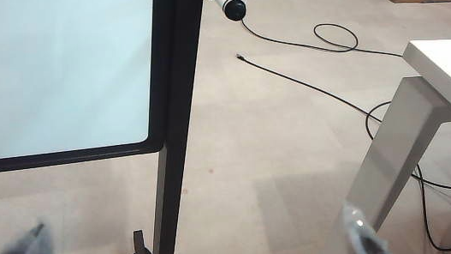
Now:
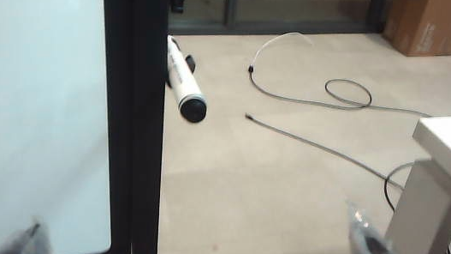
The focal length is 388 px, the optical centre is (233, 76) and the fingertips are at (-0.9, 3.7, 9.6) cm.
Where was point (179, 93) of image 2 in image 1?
out of view
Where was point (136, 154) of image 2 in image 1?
[175, 55]
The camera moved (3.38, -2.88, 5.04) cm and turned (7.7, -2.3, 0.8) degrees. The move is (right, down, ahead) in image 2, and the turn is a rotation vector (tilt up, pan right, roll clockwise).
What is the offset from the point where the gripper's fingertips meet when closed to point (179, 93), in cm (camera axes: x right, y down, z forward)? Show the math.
Match in image 1: out of view, so can't triangulate
Estimated depth ≈ 22.5 cm
Right of the camera = (x - centre x) * depth / focal length = (179 - 233) * 22.5 / 388 = -3.1 cm
Down from the camera = (y - centre y) * depth / focal length = (93 - 76) * 22.5 / 388 = 1.0 cm
From the fingertips = (right, down, depth) - fingertips = (-3.1, 1.0, 22.5) - (-0.9, 3.7, 9.6) = (-2.2, -2.7, 12.9) cm
Between the fingers? no
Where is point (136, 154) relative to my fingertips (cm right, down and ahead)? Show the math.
Match in image 1: (175, 55)
Lens distortion: small
Corrected for the turn = (175, 55) rotated by (-7.7, 2.3, -0.8) degrees = (191, 108)
Parallax in x = 191 - 136 = 55 px
Pixels from centre = 191 - 233 = -42 px
Depth = (focal length * move right - pixels from centre * move ahead) / parallax = (388 * 3.38 - (-42) * 5.04) / 55 = (1311.44 - (-211.68)) / 55 = 1523.12 / 55 = 27.7 cm
Right of the camera = (x - centre x) * depth / focal length = (136 - 233) * 27.7 / 388 = -6.9 cm
Down from the camera = (y - centre y) * depth / focal length = (154 - 76) * 27.7 / 388 = 5.6 cm
From the fingertips = (right, down, depth) - fingertips = (-6.9, 5.6, 27.7) - (-0.9, 3.7, 9.6) = (-6.0, 1.9, 18.1) cm
Between the fingers? no
